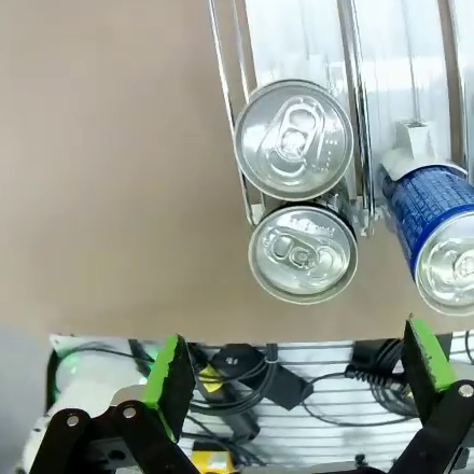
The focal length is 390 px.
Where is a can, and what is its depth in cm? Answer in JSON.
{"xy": [293, 129], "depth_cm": 16.1}
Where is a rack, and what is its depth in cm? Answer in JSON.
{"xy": [350, 24], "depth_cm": 24.6}
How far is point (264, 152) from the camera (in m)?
0.166
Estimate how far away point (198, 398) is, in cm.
56.9
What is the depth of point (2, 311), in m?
0.410
